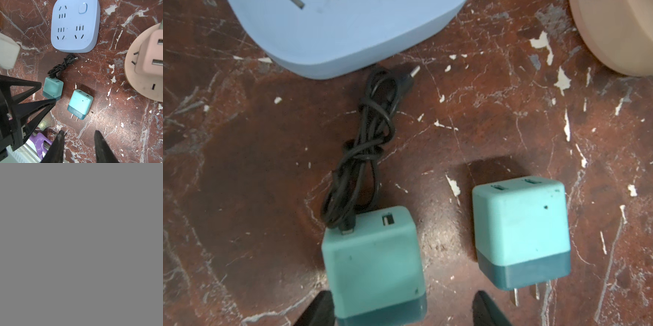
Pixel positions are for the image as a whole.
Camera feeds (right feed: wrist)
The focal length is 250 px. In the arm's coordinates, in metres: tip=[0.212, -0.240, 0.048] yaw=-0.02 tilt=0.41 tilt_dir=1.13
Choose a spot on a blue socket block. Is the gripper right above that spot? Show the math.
Blue socket block: pixel (343, 1)
Spot straight below the gripper: (397, 287)
Error right in the image ≈ -0.019 m
Error up in the image ≈ 0.106 m
Image right, in the arm's axes = (cos(yaw), sin(yaw)) = (cos(-0.02), sin(-0.02)) = (1.000, -0.020)
Image up, in the arm's axes = (-sin(yaw), cos(yaw)) = (0.020, 1.000)
Move = error right × image right + error up × image up = -0.019 × (1.000, -0.020) + 0.106 × (0.020, 1.000) = (-0.017, 0.106) m
New position = tip + move = (0.212, -0.240) + (-0.017, 0.106) = (0.195, -0.134) m
Length of the move = √((-0.017)² + 0.106²) = 0.107 m
Lined up (within 0.02 m)? 0.107 ≥ 0.02, so no
